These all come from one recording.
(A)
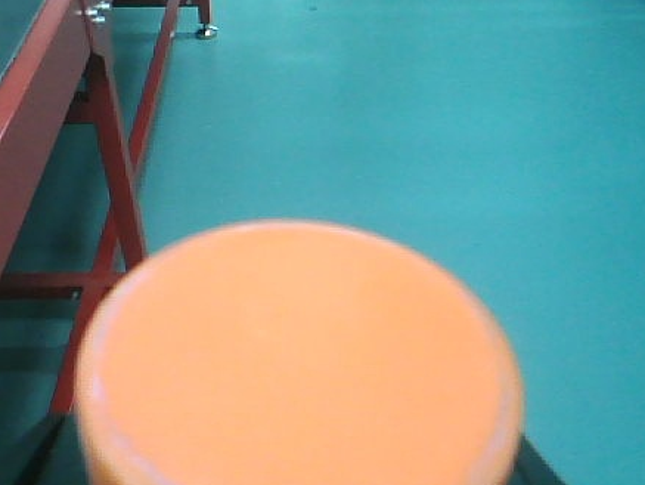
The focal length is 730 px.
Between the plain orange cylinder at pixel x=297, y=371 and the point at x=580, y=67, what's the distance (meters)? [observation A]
That's roughly 2.4 m.
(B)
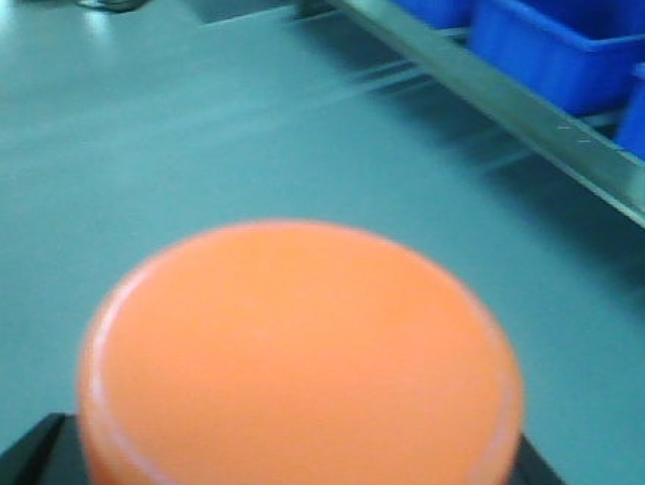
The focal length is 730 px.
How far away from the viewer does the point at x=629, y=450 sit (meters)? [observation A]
1.3 m or so.
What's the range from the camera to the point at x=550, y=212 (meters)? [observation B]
About 1.9 m from the camera.
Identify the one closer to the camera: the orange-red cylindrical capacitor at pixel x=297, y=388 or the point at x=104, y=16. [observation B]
The orange-red cylindrical capacitor at pixel x=297, y=388 is closest.
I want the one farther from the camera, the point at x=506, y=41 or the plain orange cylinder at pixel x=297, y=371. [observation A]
I think the point at x=506, y=41.
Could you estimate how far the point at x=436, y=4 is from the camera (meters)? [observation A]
About 2.6 m.
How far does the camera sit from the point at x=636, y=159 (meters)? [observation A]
The depth is 2.0 m.
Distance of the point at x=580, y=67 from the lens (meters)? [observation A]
It's 2.3 m away.
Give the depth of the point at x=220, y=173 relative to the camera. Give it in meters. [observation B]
Roughly 1.9 m.
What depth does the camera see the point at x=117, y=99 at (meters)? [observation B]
2.2 m from the camera.
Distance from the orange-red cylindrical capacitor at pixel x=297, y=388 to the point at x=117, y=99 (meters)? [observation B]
I'd say 2.2 m.
